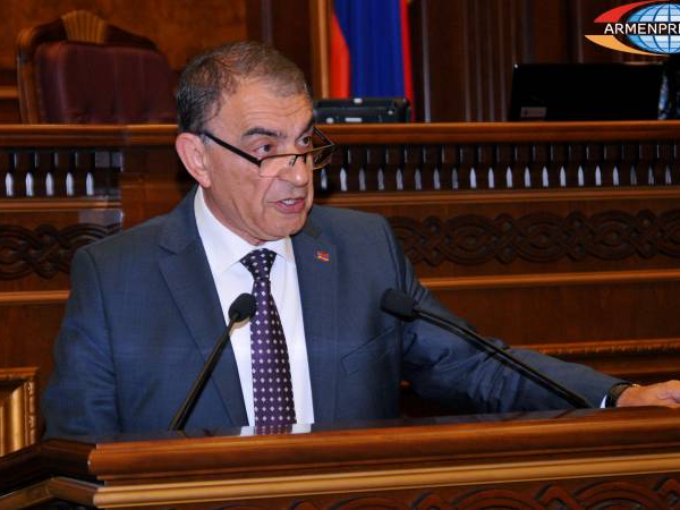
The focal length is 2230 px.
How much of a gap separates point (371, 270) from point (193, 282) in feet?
1.54

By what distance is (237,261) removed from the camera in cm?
441

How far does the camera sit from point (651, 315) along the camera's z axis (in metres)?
6.37

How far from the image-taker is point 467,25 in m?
10.2

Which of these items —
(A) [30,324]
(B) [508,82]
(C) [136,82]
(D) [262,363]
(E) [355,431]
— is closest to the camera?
(E) [355,431]

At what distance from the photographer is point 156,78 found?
26.5ft

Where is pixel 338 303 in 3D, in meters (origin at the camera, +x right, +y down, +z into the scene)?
(0.00, 0.10, 4.43)

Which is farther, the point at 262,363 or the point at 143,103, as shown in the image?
the point at 143,103

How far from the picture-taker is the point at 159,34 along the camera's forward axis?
1096 centimetres

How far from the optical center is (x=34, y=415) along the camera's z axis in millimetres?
5750

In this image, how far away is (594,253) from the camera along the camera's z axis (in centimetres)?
635

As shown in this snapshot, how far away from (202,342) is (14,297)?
68.4 inches

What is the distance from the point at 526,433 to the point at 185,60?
28.3ft

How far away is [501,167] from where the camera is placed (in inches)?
252

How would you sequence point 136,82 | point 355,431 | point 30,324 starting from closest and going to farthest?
1. point 355,431
2. point 30,324
3. point 136,82

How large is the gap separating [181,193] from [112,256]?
1.59 m

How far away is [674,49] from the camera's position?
7935 millimetres

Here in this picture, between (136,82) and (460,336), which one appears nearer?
(460,336)

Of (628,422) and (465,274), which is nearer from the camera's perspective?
(628,422)

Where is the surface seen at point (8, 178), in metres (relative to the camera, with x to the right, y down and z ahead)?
(-0.88, -0.20, 5.94)

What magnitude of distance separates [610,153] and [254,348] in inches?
100

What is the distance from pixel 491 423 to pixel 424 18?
25.9ft

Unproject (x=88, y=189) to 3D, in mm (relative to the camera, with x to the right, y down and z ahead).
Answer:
(-675, -175, 5985)
